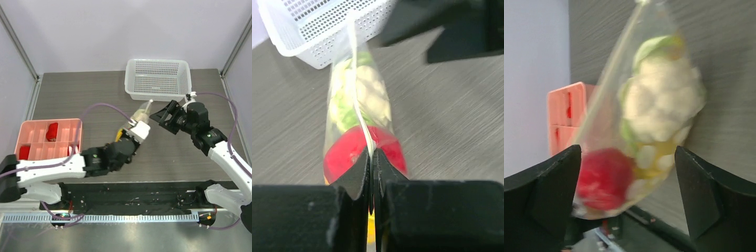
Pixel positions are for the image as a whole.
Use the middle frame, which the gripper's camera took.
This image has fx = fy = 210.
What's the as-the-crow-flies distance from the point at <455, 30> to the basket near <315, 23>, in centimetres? Approx. 48.2 cm.
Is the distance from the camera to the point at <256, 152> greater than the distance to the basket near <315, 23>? No.
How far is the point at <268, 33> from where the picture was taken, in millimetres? Approx. 428 mm.
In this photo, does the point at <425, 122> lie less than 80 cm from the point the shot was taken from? Yes.
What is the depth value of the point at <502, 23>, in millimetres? Approx. 137 mm.
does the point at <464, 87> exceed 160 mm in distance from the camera Yes.
